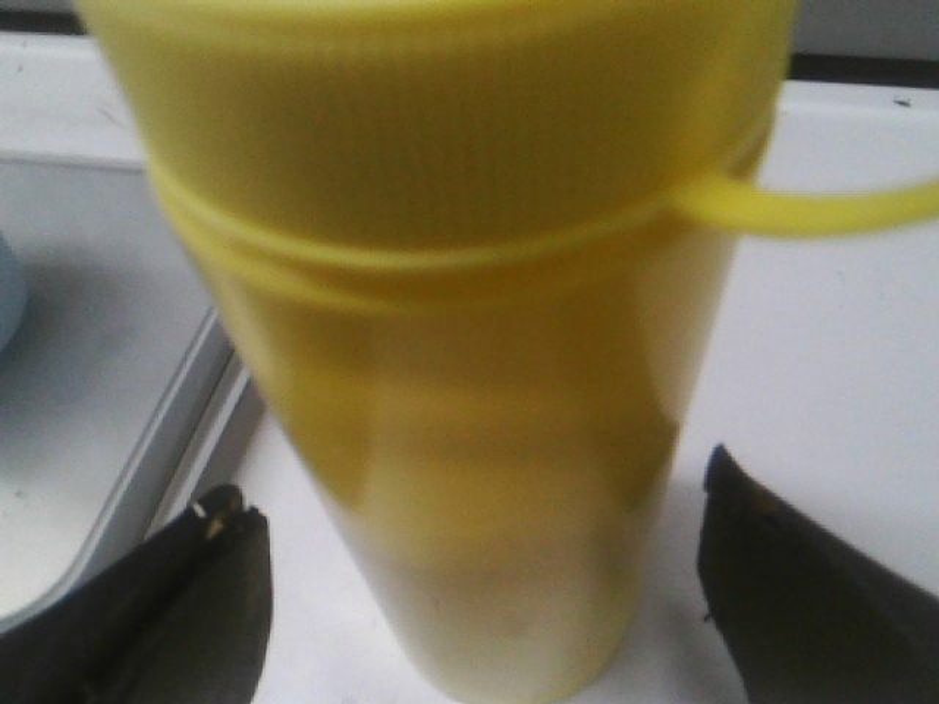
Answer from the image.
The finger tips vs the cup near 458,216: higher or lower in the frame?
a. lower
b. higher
a

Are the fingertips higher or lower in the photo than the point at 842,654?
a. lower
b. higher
b

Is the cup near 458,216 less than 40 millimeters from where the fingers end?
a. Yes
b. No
b

